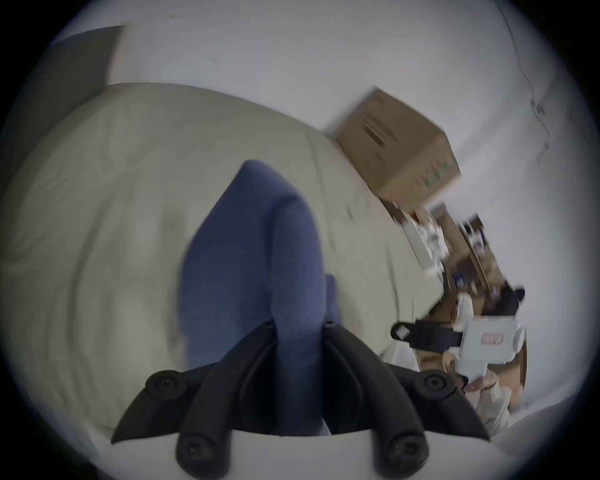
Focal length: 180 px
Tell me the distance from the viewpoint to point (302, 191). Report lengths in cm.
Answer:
49.8
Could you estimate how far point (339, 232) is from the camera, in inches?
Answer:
19.0
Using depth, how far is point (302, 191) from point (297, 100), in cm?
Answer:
74.6
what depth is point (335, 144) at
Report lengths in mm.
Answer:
1090
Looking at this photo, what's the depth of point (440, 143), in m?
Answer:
0.580
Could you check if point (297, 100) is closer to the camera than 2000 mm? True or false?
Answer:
true
